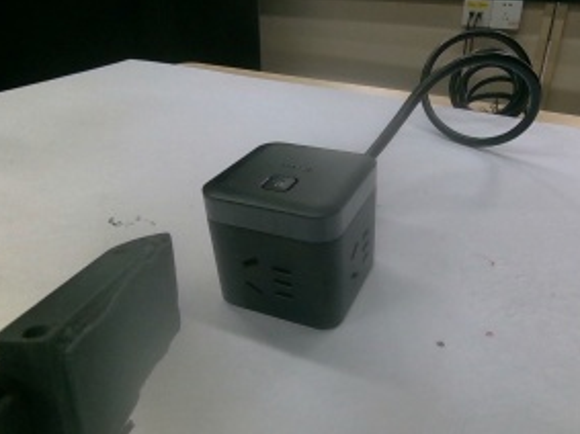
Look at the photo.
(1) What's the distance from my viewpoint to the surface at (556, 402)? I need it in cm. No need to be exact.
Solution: About 15 cm.
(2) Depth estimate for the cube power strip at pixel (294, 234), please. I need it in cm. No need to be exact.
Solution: About 17 cm.
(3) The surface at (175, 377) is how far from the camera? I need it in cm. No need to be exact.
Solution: About 17 cm.
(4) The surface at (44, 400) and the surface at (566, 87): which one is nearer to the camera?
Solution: The surface at (44, 400).
